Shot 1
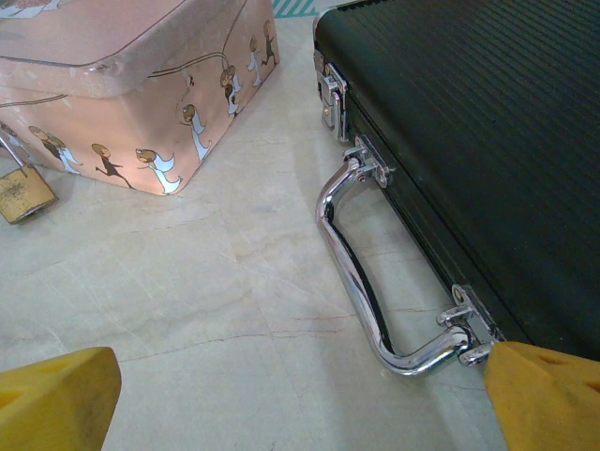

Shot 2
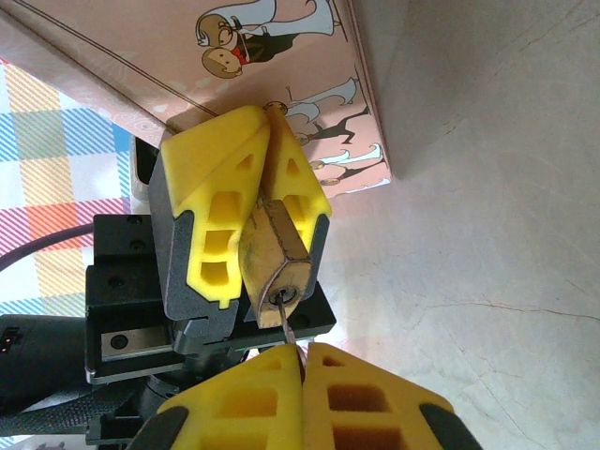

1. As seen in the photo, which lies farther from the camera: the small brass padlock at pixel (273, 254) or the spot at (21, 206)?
the spot at (21, 206)
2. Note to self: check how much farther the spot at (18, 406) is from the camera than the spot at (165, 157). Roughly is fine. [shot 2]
0.05m
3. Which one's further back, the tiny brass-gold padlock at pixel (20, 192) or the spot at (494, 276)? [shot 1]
the tiny brass-gold padlock at pixel (20, 192)
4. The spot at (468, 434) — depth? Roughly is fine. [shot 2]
0.06m
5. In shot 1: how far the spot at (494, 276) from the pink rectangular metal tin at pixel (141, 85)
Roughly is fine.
0.18m
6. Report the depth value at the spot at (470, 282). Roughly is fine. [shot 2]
0.17m
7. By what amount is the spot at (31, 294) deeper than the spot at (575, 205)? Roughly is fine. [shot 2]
0.60m
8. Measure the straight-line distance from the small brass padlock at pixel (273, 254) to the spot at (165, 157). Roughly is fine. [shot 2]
0.05m
